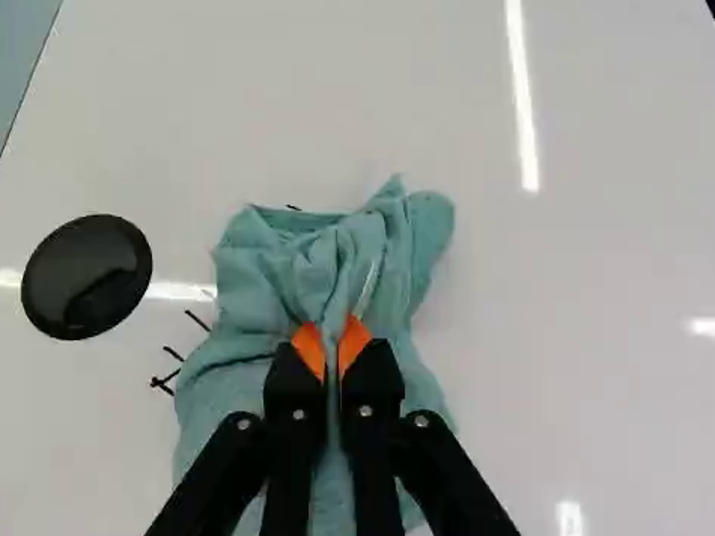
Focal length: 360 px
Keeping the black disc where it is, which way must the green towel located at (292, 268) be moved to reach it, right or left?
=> Left.
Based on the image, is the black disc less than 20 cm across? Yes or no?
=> Yes.
